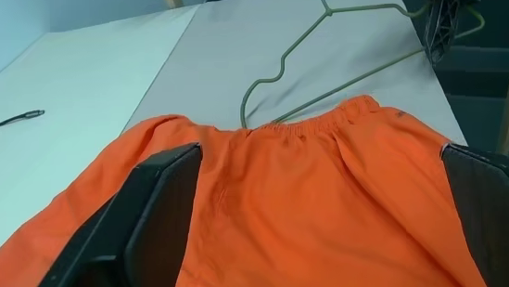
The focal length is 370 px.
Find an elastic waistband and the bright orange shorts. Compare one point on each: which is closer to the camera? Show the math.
Elastic waistband: pixel (354, 108), depth: about 36.2 cm
Bright orange shorts: pixel (325, 234), depth: about 27.2 cm
Compare the depths: 27.2 < 36.2
Closer: bright orange shorts
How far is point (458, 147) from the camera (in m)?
0.10
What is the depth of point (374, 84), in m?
0.43
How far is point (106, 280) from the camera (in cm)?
6.1
